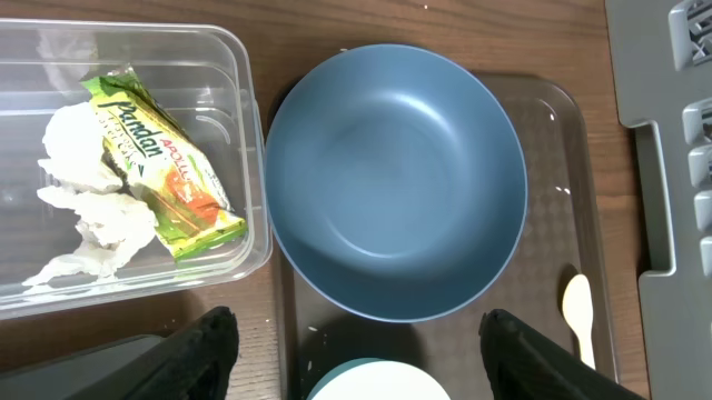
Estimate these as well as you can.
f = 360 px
Does the gripper overshoot the dark brown tray near x=327, y=337 with its fingertips when it advances 10 cm in its pointing direction? Format: JSON
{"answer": false}

Is the dark blue plate near x=396, y=171 to the right of the gripper? Format: JSON
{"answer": true}

Going from the green-yellow-orange snack wrapper near x=159, y=162 to the dark blue plate near x=396, y=171, what are the camera-frame left/right, up/down and forward/back distances? (in cm) Count right and up and forward as positive. Format: JSON
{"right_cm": 16.8, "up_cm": -0.1, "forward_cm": 6.3}

Where is the green-yellow-orange snack wrapper relative to the dark brown tray near x=327, y=337 in the image, left or right? Format: JSON
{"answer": "left"}

In the image, to move the dark brown tray near x=327, y=337 to the green-yellow-orange snack wrapper, is the direction down or up? Format: JSON
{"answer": "up"}

